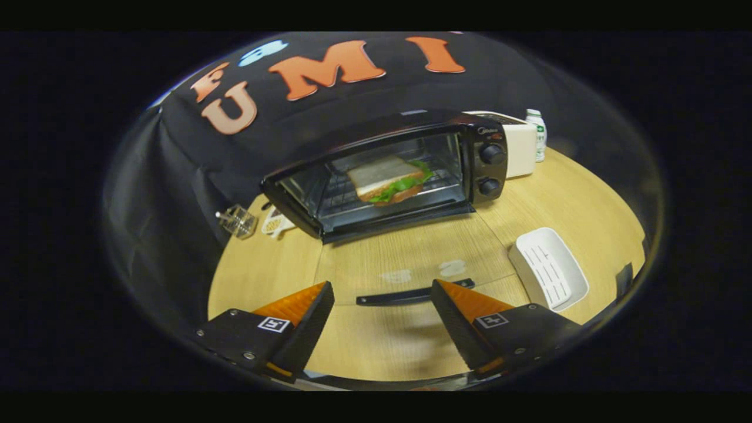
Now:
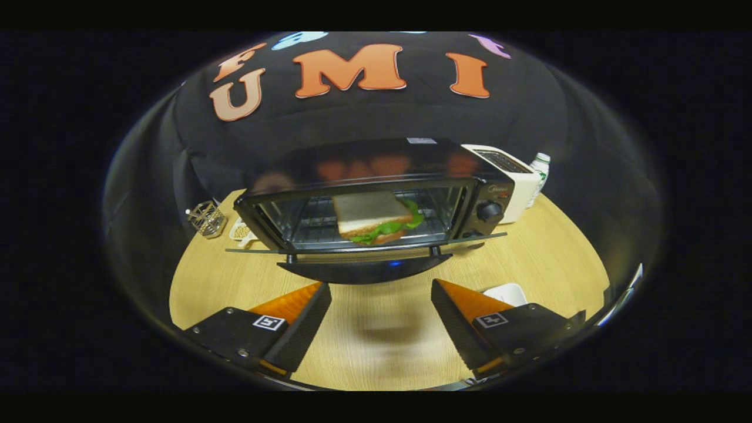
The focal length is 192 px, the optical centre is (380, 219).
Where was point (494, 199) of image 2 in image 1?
[490, 140]
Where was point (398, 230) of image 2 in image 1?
[412, 186]
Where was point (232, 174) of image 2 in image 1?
[253, 182]
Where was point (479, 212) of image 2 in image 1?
[480, 154]
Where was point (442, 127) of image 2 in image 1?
[436, 103]
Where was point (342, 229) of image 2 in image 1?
[360, 192]
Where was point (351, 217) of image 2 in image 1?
[366, 182]
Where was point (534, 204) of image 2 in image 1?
[545, 158]
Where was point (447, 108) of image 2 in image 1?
[433, 86]
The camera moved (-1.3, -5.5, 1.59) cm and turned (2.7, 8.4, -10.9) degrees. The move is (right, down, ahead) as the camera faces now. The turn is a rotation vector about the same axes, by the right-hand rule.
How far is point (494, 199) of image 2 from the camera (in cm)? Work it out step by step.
Match in image 1: (490, 140)
Lens distortion: too large to triangulate
Depth ≈ 21.8 cm
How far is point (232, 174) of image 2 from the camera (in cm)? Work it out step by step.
Match in image 1: (253, 182)
Lens distortion: too large to triangulate
Depth ≈ 73.6 cm
